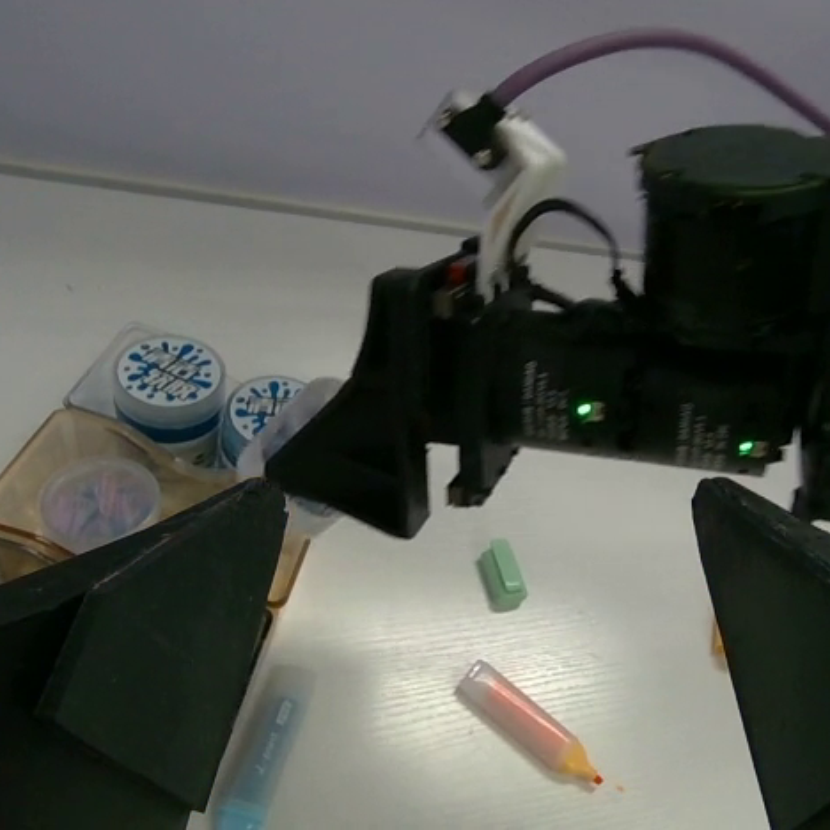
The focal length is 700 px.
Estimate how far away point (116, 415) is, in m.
0.397
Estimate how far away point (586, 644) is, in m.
0.479
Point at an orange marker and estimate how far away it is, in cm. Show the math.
Position in the image: (483, 687)
Edges: (468, 674), (599, 784)
Size in the image = √((599 − 468)² + (784 − 674)²) = 171 px
Real size ≈ 10.1 cm
Depth = focal length × real size / size in the image = 700 × 10.1 / 171 = 41.3 cm
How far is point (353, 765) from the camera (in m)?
0.381
